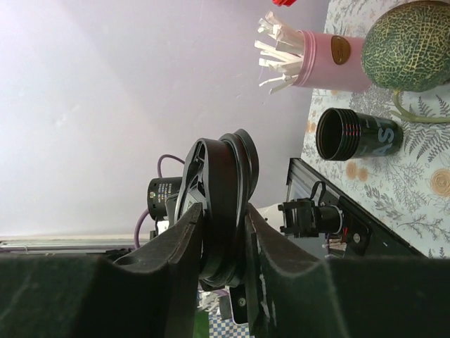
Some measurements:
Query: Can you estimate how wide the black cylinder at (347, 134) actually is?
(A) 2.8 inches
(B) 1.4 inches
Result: (A)
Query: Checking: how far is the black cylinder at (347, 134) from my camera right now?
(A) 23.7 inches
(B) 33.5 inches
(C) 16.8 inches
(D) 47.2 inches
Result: (C)
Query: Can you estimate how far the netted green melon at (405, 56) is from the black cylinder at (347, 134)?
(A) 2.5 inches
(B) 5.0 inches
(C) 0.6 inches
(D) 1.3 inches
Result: (B)
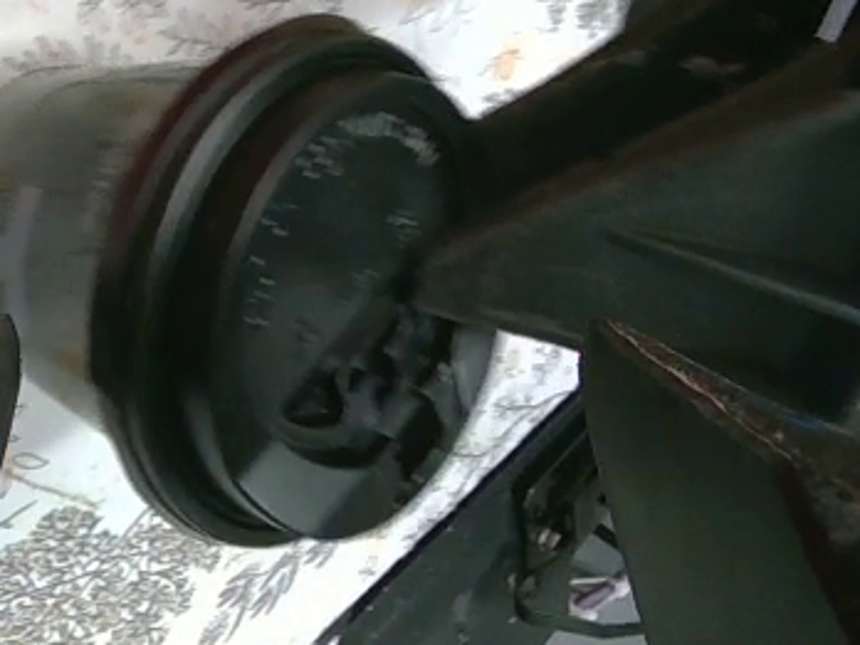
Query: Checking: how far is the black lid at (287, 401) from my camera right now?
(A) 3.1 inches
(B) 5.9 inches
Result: (B)
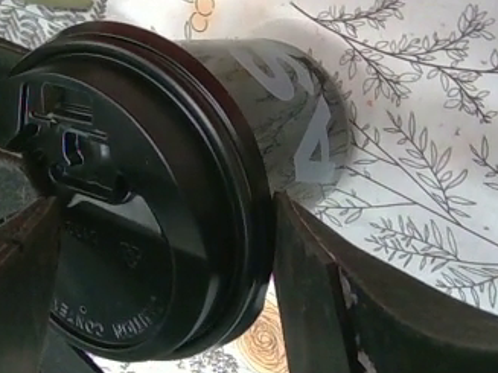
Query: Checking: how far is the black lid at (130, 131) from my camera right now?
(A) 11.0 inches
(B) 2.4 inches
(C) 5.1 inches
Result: (C)
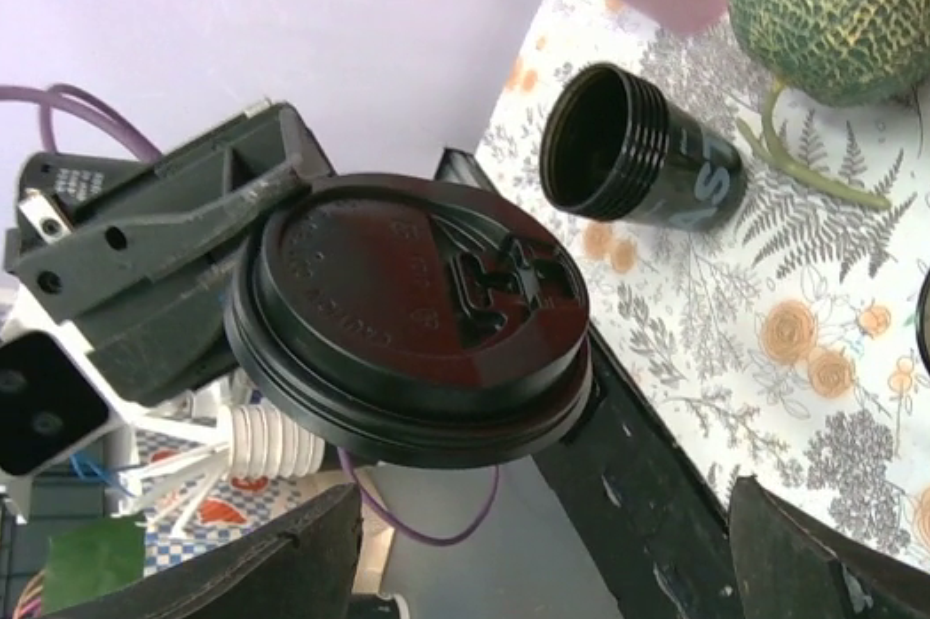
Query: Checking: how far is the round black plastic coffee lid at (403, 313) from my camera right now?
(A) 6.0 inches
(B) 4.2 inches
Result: (A)
